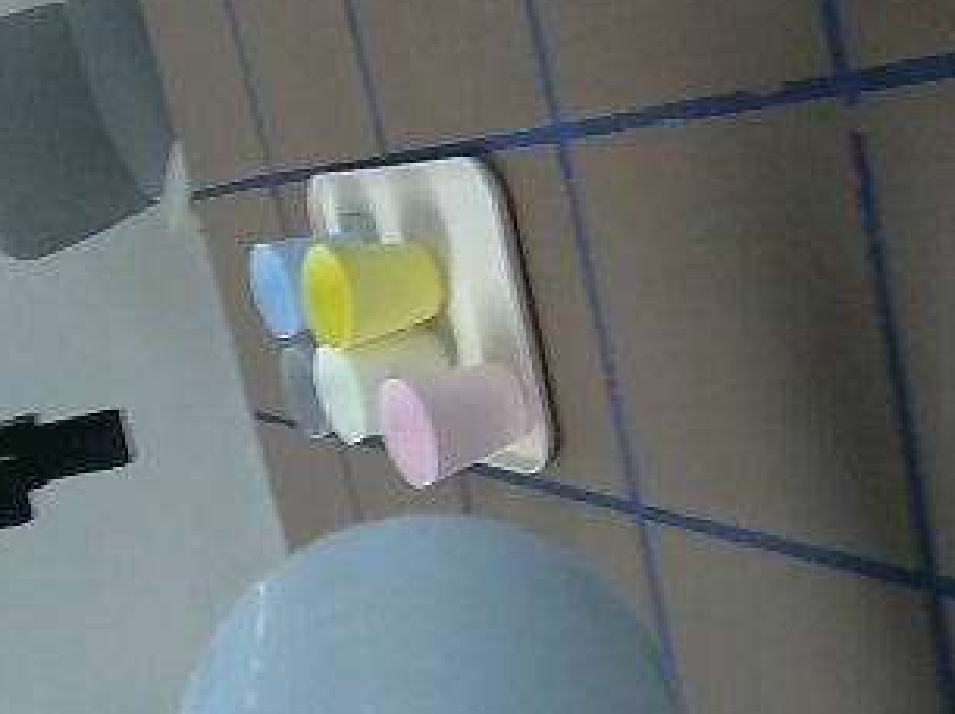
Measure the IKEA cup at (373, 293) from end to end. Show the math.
Actual size ≈ 10.5 cm
Edges: (302, 299), (442, 289)
Size in pixels = √((442 − 302)² + (299 − 289)²) = 140 px
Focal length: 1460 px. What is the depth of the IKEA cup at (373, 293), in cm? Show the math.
Depth = focal length × actual size / size in pixels = 1460 × 10.5 / 140 = 109.5 cm
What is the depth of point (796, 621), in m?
0.800
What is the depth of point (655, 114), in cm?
77.9
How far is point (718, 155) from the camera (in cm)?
74.0
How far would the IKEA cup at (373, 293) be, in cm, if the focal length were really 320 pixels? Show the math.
Depth = focal length × actual size / size in pixels = 320 × 10.5 / 140 = 24.0 cm
